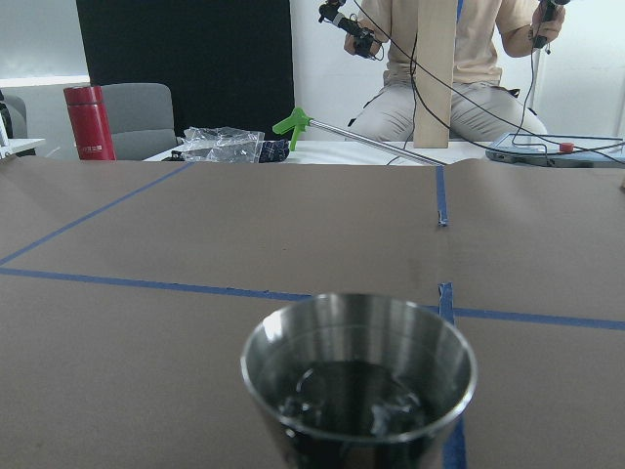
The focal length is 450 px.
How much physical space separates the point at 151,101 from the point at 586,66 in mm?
2223

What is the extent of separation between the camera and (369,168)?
2.232 feet

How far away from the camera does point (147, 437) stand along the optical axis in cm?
22.7

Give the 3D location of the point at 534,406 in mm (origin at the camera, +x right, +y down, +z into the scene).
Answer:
(114, 87, 233)

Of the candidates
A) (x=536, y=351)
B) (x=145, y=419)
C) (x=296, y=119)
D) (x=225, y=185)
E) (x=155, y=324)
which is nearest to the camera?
(x=145, y=419)

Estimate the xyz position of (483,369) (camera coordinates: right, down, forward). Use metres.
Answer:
(0.098, 0.076, 0.261)

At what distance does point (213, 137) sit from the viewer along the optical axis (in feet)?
3.368

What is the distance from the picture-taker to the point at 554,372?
25.6 cm

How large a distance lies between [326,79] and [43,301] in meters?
2.287

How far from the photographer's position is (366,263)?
0.392 metres

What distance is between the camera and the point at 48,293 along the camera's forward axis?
14.50 inches

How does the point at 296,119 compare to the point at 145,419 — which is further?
the point at 296,119

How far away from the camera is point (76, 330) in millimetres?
317

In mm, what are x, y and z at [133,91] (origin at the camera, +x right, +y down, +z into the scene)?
(-939, -762, 2372)

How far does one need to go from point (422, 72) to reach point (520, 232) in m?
0.855

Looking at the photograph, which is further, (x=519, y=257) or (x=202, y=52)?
(x=202, y=52)

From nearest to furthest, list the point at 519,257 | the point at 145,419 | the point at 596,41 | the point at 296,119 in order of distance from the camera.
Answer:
the point at 145,419 → the point at 519,257 → the point at 296,119 → the point at 596,41

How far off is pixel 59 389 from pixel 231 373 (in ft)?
0.326

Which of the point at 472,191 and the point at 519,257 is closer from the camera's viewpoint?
the point at 519,257

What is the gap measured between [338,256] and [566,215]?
25.4cm

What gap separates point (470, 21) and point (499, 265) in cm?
143.0

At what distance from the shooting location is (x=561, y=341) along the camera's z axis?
0.281 m

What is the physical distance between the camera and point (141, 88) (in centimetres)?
238.5
